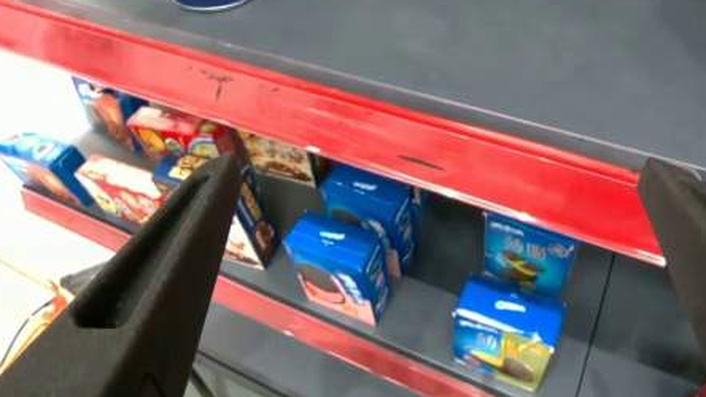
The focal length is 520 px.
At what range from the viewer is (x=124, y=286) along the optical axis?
91mm

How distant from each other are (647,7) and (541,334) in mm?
290

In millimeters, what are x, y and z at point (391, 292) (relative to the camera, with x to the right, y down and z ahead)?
(47, 111, 617)

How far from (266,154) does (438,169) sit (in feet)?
1.645

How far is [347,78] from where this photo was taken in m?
0.283

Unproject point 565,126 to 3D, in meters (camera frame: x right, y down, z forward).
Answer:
(0.102, -0.035, 0.241)

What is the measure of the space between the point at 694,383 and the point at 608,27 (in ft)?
1.417

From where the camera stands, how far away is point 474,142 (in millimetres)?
253

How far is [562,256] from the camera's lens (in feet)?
1.717

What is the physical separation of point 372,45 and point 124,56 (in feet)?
0.540

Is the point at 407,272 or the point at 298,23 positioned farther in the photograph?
the point at 407,272

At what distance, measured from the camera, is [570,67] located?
263 millimetres

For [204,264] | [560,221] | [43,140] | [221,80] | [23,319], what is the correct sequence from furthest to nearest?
1. [23,319]
2. [43,140]
3. [221,80]
4. [560,221]
5. [204,264]

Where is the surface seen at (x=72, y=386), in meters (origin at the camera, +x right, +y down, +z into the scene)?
(-0.036, 0.024, 0.072)

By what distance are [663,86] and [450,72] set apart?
10.7 centimetres

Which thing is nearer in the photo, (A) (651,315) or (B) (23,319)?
(A) (651,315)

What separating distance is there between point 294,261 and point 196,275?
47.6 cm

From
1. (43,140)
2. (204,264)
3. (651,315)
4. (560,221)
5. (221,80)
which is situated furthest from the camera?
(43,140)

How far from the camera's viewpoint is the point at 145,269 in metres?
0.094

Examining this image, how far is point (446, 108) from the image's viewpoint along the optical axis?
0.858 feet

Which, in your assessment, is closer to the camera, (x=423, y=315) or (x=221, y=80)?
(x=221, y=80)

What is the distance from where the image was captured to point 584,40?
0.273m

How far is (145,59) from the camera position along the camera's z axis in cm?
33.9
